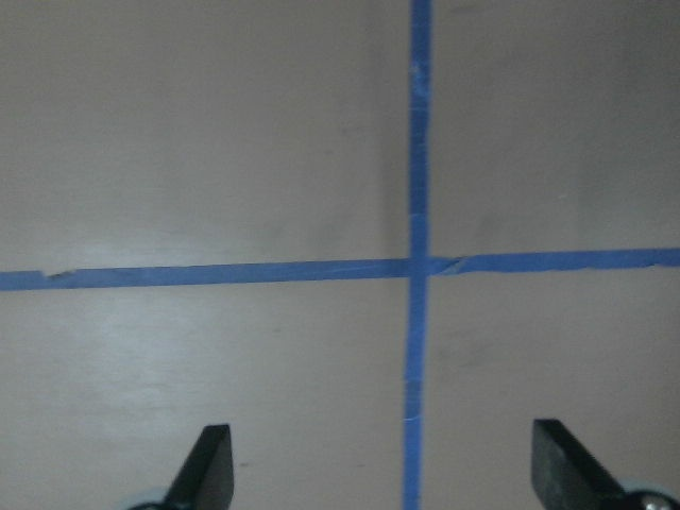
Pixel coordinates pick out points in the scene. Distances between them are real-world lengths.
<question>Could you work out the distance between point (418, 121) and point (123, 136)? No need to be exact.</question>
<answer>14 centimetres</answer>
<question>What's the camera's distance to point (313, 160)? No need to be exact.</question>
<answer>24 centimetres</answer>
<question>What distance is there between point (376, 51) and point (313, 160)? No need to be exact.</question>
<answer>6 centimetres</answer>
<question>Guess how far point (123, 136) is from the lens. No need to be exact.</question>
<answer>24 centimetres</answer>
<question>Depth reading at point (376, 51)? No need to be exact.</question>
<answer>23 centimetres</answer>
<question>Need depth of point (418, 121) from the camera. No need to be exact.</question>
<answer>24 centimetres</answer>
